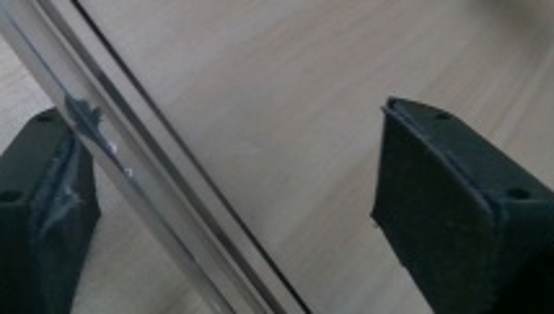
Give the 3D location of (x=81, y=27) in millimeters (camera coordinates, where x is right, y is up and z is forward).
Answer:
(-43, 28, 116)

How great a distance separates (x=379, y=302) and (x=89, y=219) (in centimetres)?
7.0

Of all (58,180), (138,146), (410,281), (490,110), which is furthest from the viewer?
(490,110)

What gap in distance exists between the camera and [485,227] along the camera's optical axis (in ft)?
0.24

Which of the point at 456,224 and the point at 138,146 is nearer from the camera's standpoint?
the point at 456,224

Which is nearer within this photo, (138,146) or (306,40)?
(138,146)

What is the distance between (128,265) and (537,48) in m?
0.15

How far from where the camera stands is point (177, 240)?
0.11 metres

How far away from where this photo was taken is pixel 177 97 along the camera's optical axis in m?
0.12

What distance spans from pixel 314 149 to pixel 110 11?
0.06 m

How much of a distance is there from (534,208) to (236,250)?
6.2cm

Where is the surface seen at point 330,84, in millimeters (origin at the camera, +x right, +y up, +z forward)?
(13, 19, 146)

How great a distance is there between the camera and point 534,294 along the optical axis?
7.6 cm

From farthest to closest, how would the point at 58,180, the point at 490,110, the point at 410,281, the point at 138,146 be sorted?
1. the point at 490,110
2. the point at 410,281
3. the point at 138,146
4. the point at 58,180

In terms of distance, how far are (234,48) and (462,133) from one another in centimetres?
6.3

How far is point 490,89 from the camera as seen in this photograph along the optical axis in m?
0.18

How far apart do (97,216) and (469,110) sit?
0.364 ft

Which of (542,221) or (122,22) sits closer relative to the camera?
(542,221)

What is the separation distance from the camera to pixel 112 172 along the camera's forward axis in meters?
0.11

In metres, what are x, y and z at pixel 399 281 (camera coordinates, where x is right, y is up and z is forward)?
(0.027, -0.028, 0.137)

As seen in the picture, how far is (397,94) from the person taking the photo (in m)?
0.16

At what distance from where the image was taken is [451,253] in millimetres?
82

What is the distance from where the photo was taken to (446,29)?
175 millimetres
